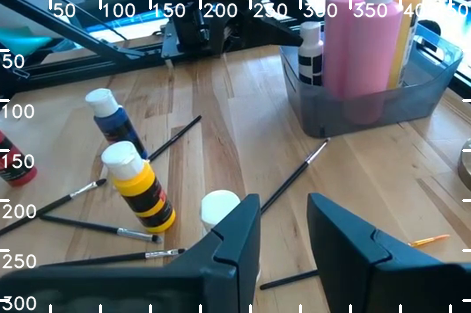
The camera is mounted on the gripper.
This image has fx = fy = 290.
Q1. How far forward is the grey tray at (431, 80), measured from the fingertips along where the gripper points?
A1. 23.8cm

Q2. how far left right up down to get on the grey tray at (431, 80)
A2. 18.4cm to the right, 2.2cm up

